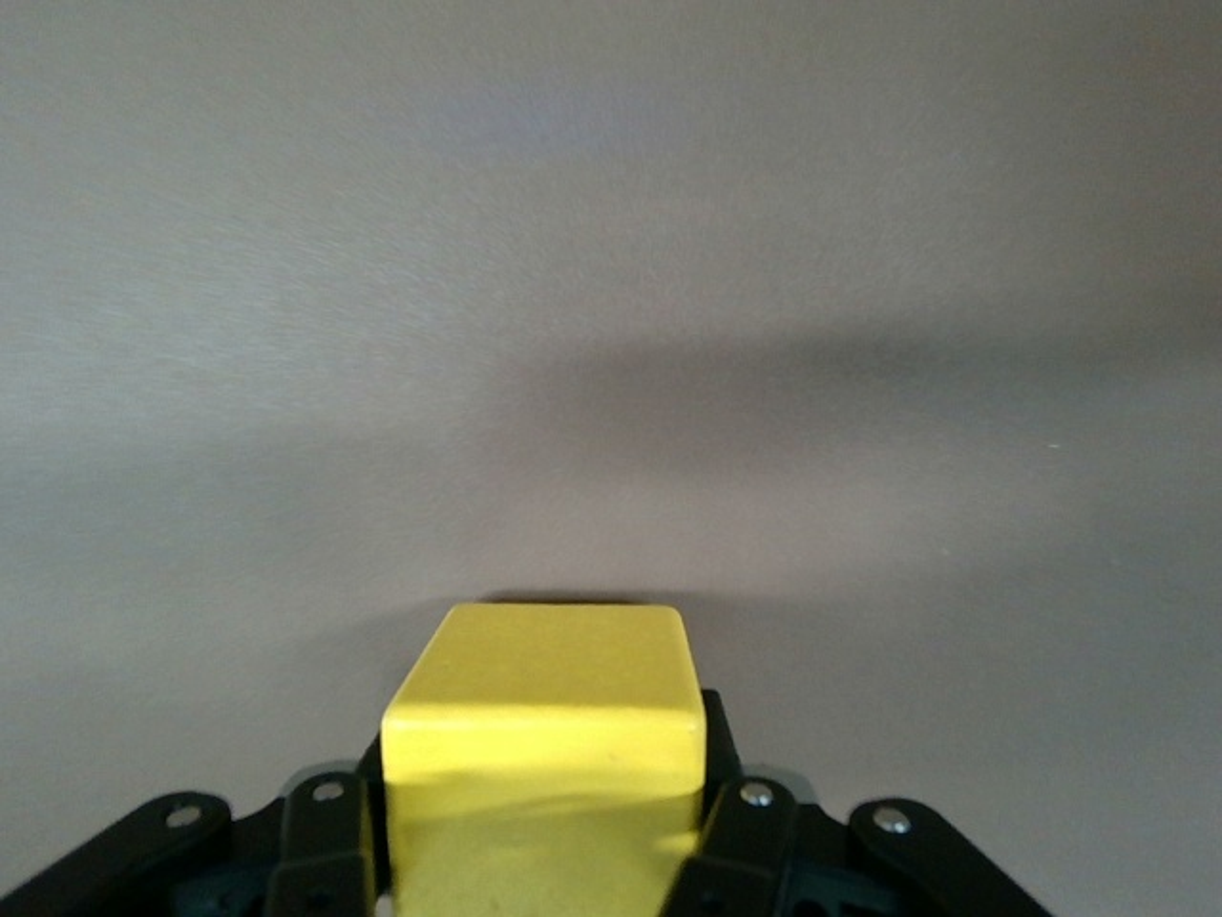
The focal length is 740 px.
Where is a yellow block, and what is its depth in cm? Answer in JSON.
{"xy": [545, 725], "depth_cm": 11.7}
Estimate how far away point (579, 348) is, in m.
0.162
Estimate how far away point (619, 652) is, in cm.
13.9
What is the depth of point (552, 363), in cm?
16.2
